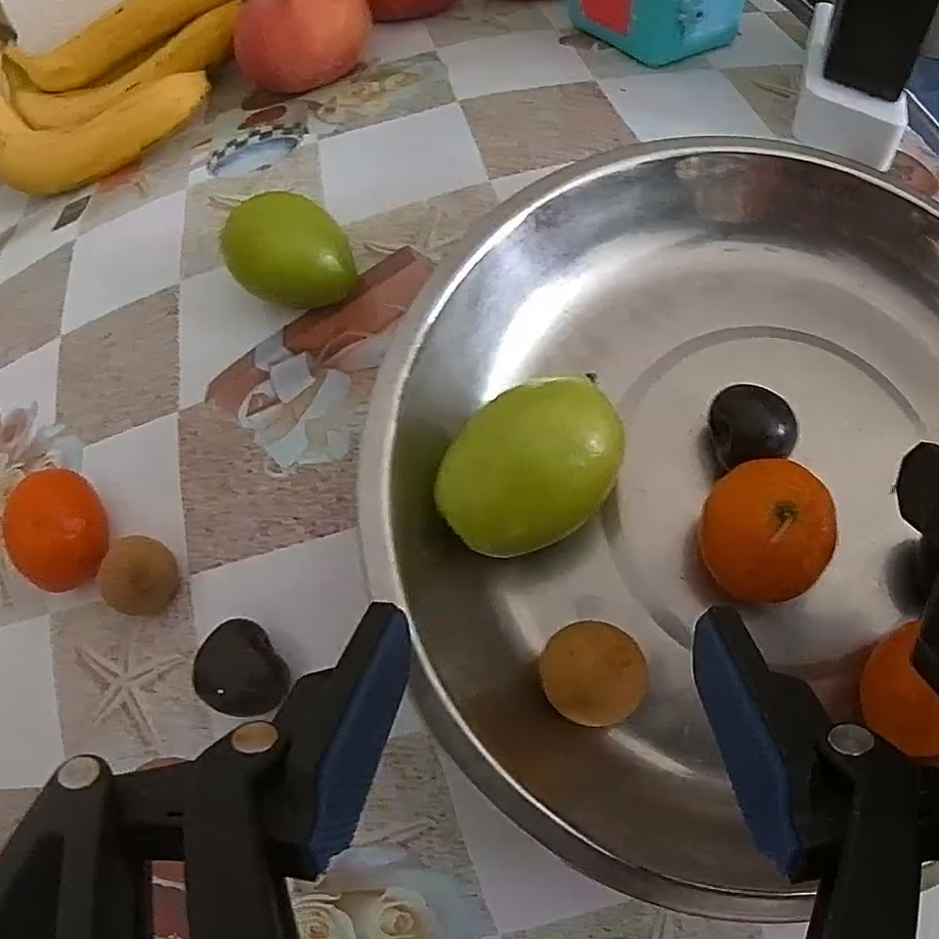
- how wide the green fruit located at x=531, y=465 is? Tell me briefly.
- My estimate is 5.0cm.
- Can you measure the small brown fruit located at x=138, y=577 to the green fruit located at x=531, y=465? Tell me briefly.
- Somewhere around 12.3cm.
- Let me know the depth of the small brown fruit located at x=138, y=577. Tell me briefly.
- Roughly 15.7cm from the viewpoint.
